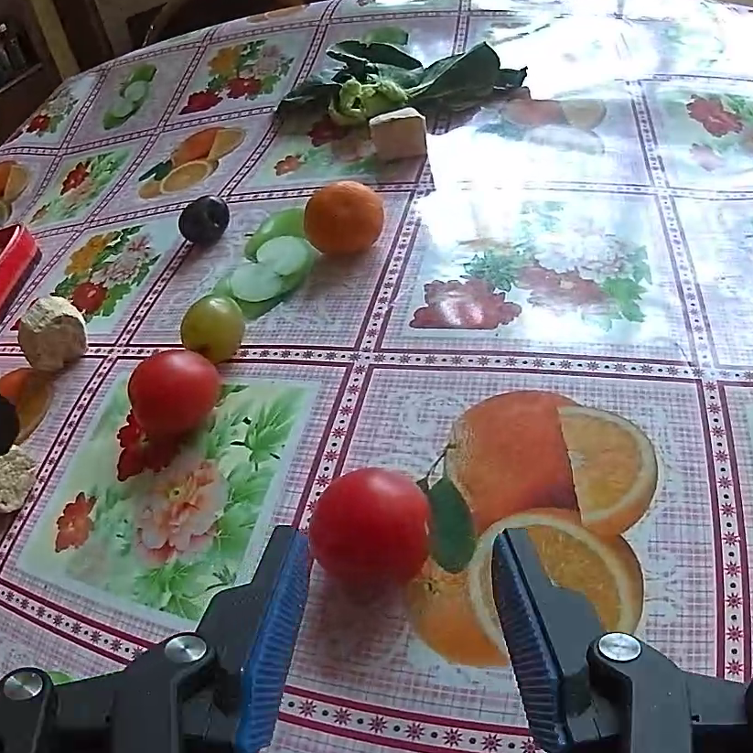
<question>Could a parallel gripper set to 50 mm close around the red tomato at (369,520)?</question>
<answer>Yes.</answer>
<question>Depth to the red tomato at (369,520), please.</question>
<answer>It's 134 mm away.</answer>
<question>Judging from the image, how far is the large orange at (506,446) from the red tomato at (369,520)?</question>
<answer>Around 57 mm.</answer>
